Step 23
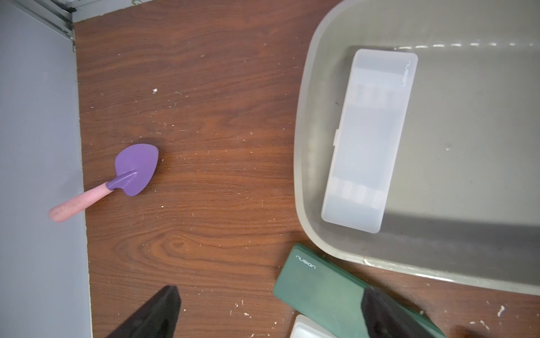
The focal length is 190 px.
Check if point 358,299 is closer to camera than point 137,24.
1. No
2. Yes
2.
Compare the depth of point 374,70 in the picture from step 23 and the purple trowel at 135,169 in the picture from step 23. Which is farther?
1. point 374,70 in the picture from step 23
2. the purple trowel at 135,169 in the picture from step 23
2.
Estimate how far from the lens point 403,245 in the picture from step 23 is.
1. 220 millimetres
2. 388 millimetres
1.
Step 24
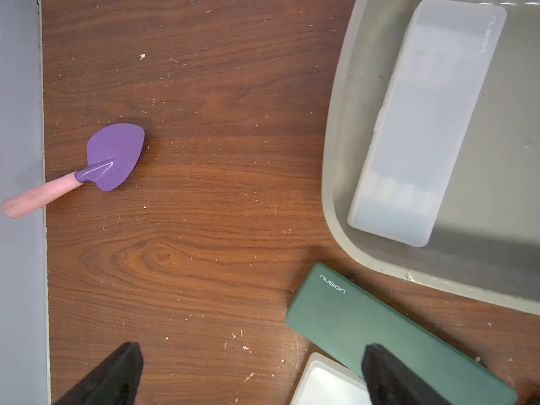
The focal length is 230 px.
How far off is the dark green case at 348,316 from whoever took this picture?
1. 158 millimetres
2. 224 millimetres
2.
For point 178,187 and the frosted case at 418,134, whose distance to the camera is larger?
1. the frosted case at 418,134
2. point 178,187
2.
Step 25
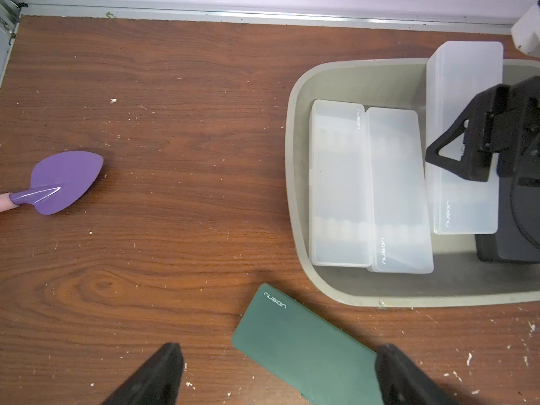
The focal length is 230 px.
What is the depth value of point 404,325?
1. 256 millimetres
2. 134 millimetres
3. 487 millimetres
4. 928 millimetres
1.
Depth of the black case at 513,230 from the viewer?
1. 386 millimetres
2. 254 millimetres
2.
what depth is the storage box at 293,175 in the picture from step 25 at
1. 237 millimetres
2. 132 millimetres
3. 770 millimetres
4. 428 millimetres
1.
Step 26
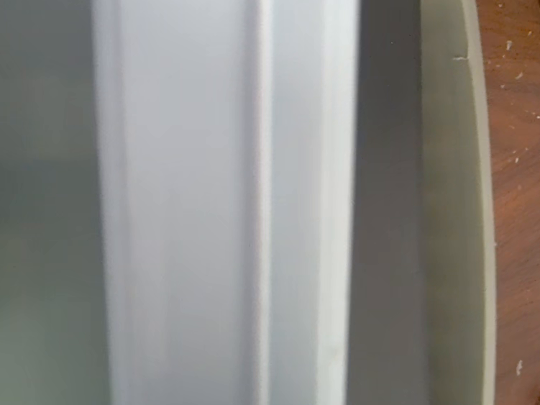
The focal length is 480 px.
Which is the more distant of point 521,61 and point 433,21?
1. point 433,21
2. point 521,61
2.
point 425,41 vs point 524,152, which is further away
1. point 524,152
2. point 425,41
1.
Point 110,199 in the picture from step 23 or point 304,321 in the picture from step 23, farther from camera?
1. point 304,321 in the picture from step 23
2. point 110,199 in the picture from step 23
2.
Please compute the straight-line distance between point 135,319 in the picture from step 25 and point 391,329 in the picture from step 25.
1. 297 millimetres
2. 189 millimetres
1.
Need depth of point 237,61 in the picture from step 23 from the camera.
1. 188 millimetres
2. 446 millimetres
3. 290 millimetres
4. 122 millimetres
3.
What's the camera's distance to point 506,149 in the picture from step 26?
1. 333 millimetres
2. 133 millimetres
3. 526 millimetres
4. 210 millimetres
1.
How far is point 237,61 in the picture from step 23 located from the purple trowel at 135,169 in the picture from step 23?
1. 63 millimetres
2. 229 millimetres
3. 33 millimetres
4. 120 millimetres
2.
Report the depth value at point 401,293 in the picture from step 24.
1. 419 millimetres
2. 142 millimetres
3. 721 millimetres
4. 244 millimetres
4.
